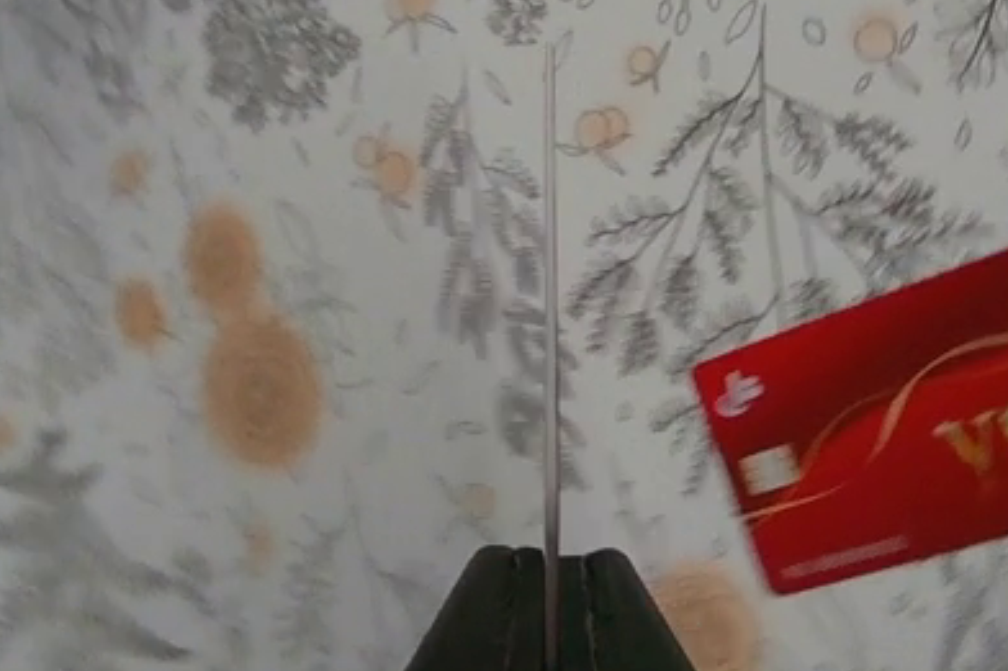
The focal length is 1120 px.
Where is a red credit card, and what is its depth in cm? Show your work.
Pixel: (929, 428)
Opposite edges: (880, 296), (971, 544)
Apparent span = √((971 - 880)² + (544 - 296)²) = 264 px
True span ≈ 5.3 cm
Depth = focal length · true span / apparent span = 1120 · 5.3 / 264 = 22.5 cm
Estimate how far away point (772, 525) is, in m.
0.246
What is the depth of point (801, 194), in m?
0.247
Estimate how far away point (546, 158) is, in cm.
27.5
